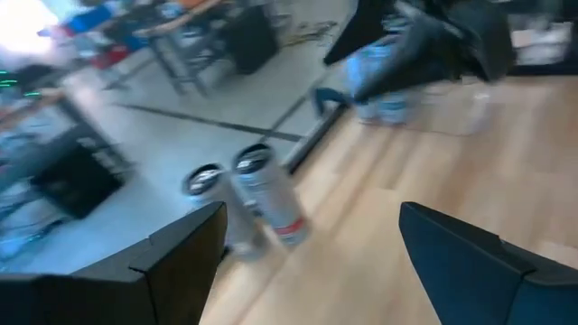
Prompt: Estimate depth: the spot at pixel (249, 69).
Response: approx. 3.56 m

Prompt: Please report the distance between the lens and the spot at pixel (155, 79).
Response: approx. 4.21 m

Prompt: I need to know: is the spot at pixel (419, 218) over 0.2 m from the camera? Reply YES or NO.
Response: NO

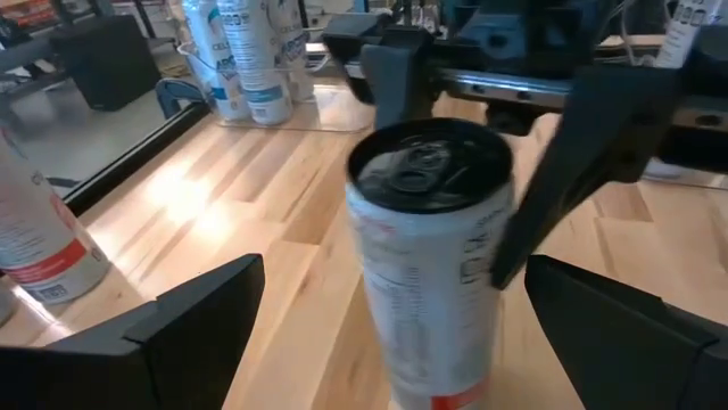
Prompt: Estimate depth: the spot at pixel (476, 40).
Response: approx. 0.15 m

Prompt: Please report the distance between the lens and the spot at pixel (112, 18).
Response: approx. 2.90 m

Prompt: I need to know: is the spot at pixel (200, 222) over 0.67 m from the camera? Reply YES or NO.
Response: NO

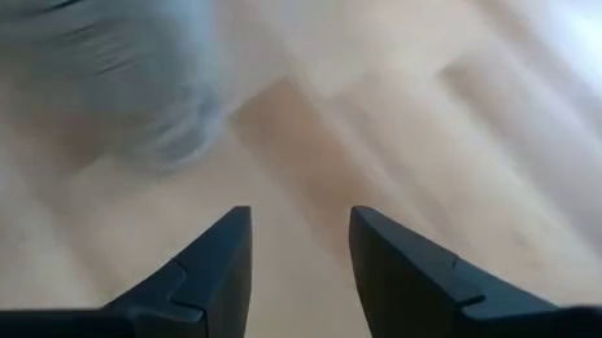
Prompt: Estimate depth: the spot at pixel (297, 197).
Response: approx. 0.18 m

Prompt: Please report the distance between the lens and the spot at pixel (313, 122).
Response: approx. 0.19 m

Prompt: I need to know: is the spot at pixel (483, 203) over 0.098 m from the camera? Reply YES or NO.
Response: YES

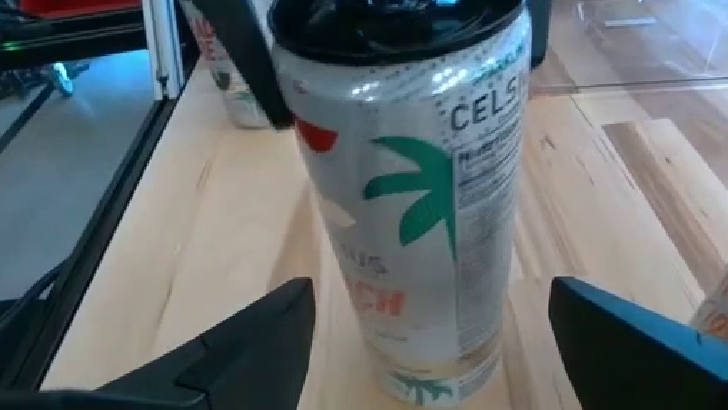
Prompt: Estimate depth: the spot at pixel (341, 133).
Response: approx. 0.09 m

Prompt: Please report the distance between the lens and the spot at pixel (584, 317).
Response: approx. 0.09 m

Prompt: I need to know: is the spot at pixel (219, 249) over 0.4 m from the camera? Reply YES or NO.
Response: NO

